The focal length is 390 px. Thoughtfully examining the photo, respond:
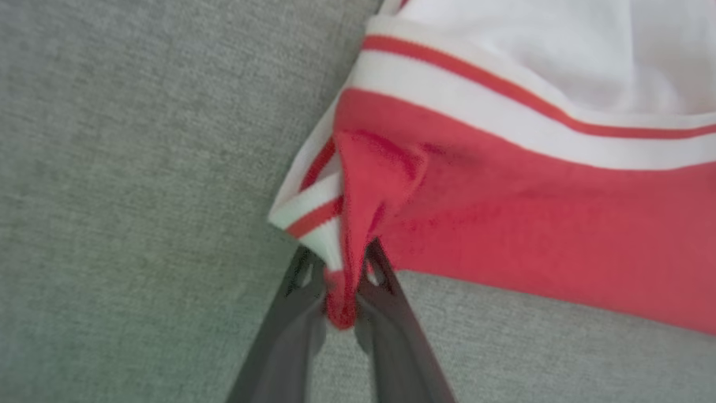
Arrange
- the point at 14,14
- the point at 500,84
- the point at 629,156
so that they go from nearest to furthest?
the point at 14,14 < the point at 500,84 < the point at 629,156

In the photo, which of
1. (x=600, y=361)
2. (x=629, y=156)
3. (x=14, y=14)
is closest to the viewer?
(x=14, y=14)

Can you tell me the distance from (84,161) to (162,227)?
0.073 ft

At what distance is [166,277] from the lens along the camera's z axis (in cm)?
9.2

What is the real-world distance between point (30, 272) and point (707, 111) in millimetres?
212

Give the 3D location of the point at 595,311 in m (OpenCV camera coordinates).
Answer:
(0.089, 0.041, 0.149)

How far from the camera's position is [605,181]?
13.0 cm

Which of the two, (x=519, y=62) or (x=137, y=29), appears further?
(x=519, y=62)

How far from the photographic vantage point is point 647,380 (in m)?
0.17

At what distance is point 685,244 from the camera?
157 mm

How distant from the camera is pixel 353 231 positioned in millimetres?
86

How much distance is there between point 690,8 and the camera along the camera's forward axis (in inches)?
5.19

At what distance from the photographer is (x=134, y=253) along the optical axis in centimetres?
8.8

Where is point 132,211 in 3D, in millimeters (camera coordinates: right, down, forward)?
(-53, 2, 86)

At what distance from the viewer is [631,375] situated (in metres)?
0.16

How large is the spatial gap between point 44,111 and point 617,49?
156 millimetres

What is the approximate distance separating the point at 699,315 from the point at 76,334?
0.23m

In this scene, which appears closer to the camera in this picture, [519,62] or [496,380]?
[519,62]

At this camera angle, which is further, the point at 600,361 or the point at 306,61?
the point at 600,361

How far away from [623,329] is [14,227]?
20.3 cm

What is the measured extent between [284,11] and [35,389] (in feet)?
0.38

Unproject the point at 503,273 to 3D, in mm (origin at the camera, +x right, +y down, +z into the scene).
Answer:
(48, 24, 130)

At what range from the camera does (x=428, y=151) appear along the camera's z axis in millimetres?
99
